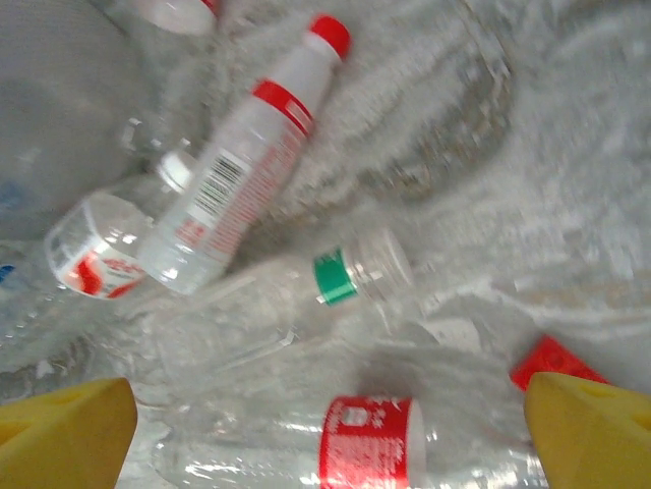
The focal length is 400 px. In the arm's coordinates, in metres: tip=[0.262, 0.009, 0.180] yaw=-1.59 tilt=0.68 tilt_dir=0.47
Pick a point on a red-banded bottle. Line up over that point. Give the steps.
Red-banded bottle: pixel (366, 446)
Where the gripper would land: (426, 336)
Gap right in the image ≈ -0.024 m
Gap up in the image ≈ -0.048 m
Image right, in the arm's axes = (cos(yaw), sin(yaw)) = (cos(-1.59), sin(-1.59)) = (-0.019, -1.000)
Image up, in the arm's axes = (-sin(yaw), cos(yaw)) = (1.000, -0.019)
Move = gap right × image right + gap up × image up = -0.024 × (-0.019, -1.000) + (-0.048) × (1.000, -0.019) = (-0.048, 0.025) m
Target = tip + move = (0.262, 0.009) + (-0.048, 0.025) = (0.214, 0.034) m
Distance to move = √((-0.048)² + 0.025²) = 0.054 m
Lined up already (within 0.02 m)? 0.054 ≥ 0.02, so no
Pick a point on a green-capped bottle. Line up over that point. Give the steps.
Green-capped bottle: pixel (340, 277)
Where the gripper would land: (426, 336)
Gap right in the image ≈ -0.038 m
Gap up in the image ≈ 0.035 m
Image right, in the arm's axes = (cos(yaw), sin(yaw)) = (cos(-1.59), sin(-1.59)) = (-0.019, -1.000)
Image up, in the arm's axes = (-sin(yaw), cos(yaw)) = (1.000, -0.019)
Move = gap right × image right + gap up × image up = -0.038 × (-0.019, -1.000) + 0.035 × (1.000, -0.019) = (0.036, 0.037) m
Target = tip + move = (0.262, 0.009) + (0.036, 0.037) = (0.298, 0.046) m
Distance to move = √(0.036² + 0.037²) = 0.052 m
Lined up already (within 0.02 m)? 0.052 ≥ 0.02, so no
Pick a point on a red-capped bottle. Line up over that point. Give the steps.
Red-capped bottle: pixel (254, 154)
Where the gripper would land: (426, 336)
Gap right in the image ≈ -0.090 m
Gap up in the image ≈ 0.113 m
Image right, in the arm's axes = (cos(yaw), sin(yaw)) = (cos(-1.59), sin(-1.59)) = (-0.019, -1.000)
Image up, in the arm's axes = (-sin(yaw), cos(yaw)) = (1.000, -0.019)
Move = gap right × image right + gap up × image up = -0.090 × (-0.019, -1.000) + 0.113 × (1.000, -0.019) = (0.115, 0.088) m
Target = tip + move = (0.262, 0.009) + (0.115, 0.088) = (0.377, 0.097) m
Distance to move = √(0.115² + 0.088²) = 0.145 m
Lined up already (within 0.02 m)? 0.145 ≥ 0.02, so no
